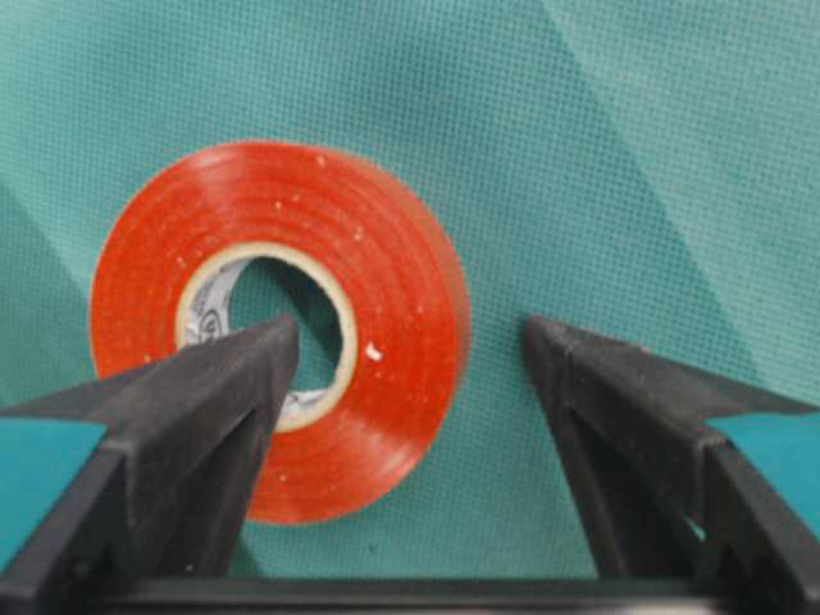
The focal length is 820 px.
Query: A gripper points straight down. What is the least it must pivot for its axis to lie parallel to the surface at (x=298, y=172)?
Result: 87°.
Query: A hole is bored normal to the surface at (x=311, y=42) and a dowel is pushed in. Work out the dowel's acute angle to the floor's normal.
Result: 0°.
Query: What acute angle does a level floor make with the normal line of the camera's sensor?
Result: 75°.
